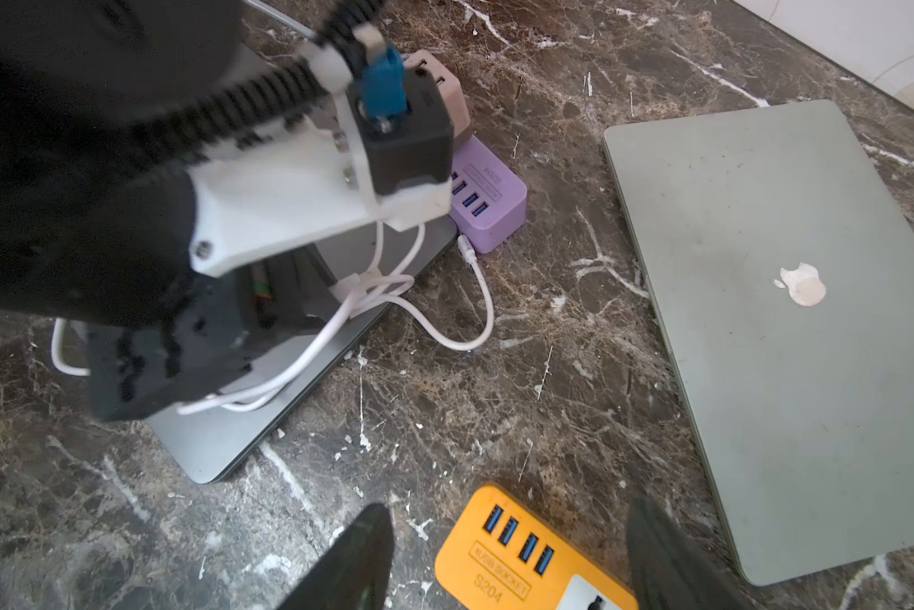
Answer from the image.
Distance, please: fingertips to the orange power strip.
11.9 centimeters.
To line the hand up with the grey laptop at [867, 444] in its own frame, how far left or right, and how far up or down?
Right by 21.9 centimeters / down by 8.7 centimeters.
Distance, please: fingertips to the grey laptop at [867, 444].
26.1 centimeters.
